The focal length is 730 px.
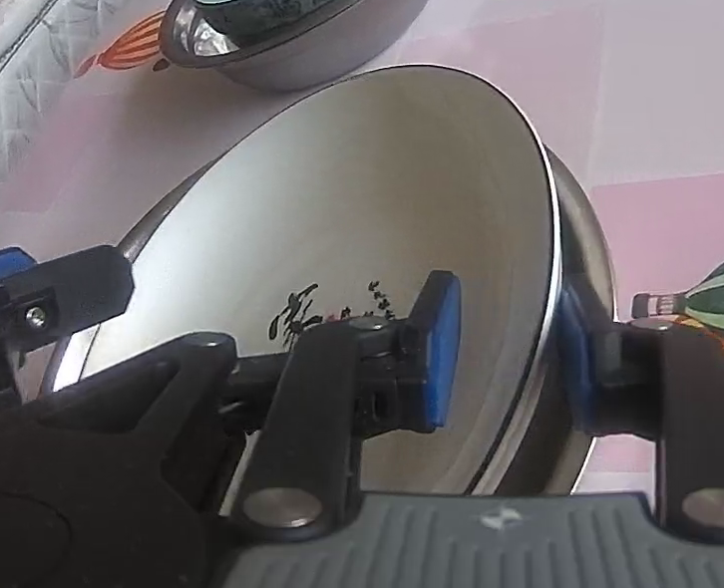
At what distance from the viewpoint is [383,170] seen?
0.19 m

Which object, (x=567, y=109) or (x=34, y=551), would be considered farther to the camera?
(x=567, y=109)

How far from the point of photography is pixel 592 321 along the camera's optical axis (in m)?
0.11

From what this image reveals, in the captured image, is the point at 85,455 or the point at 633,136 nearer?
the point at 85,455

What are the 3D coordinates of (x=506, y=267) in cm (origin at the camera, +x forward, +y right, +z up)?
(14.4, 2.8, 0.5)

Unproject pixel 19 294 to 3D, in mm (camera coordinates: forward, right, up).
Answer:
(164, -81, -4)

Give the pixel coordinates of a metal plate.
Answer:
(583,250)

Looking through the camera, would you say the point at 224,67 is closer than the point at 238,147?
No

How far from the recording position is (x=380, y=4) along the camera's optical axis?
310mm

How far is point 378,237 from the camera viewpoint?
0.19 meters

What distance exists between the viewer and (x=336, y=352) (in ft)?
0.30

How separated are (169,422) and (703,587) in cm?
5.3

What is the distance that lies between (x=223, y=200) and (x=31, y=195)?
10.46 inches

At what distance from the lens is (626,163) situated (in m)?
0.23

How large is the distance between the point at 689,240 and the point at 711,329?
0.03 metres

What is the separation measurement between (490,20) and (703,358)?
270 millimetres

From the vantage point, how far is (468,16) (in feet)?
1.07

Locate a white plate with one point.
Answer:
(382, 225)

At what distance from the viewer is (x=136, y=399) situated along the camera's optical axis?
0.09 metres
